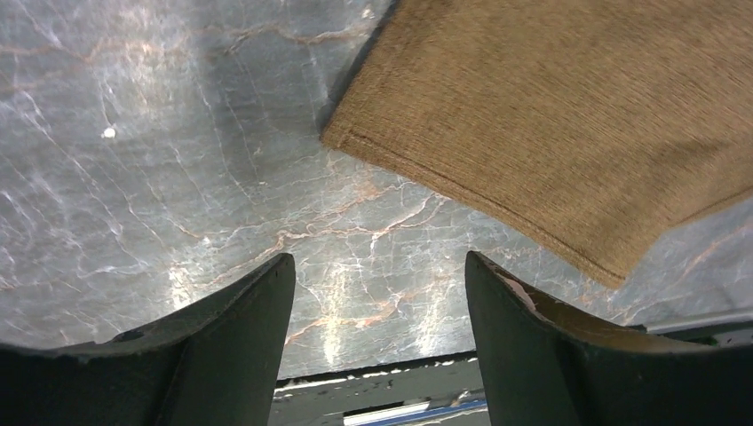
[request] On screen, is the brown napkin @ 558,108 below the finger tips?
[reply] no
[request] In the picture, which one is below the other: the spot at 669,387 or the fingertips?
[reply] the spot at 669,387
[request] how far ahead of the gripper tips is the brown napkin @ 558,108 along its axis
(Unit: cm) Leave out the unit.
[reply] 7.9
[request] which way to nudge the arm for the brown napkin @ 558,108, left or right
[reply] right
